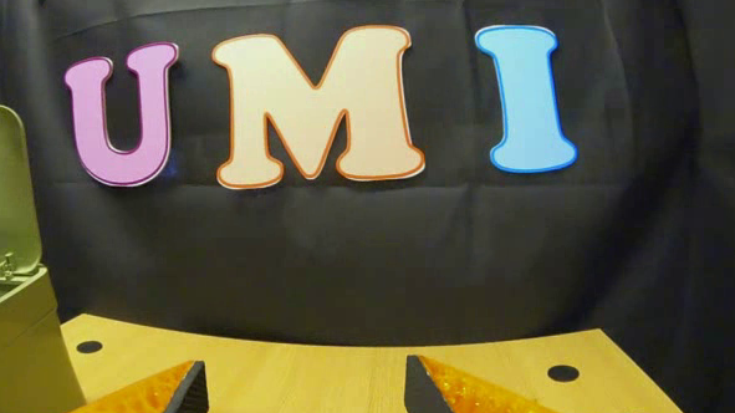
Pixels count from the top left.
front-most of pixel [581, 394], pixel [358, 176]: pixel [581, 394]
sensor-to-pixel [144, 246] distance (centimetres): 71.5
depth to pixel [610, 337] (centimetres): 71.8
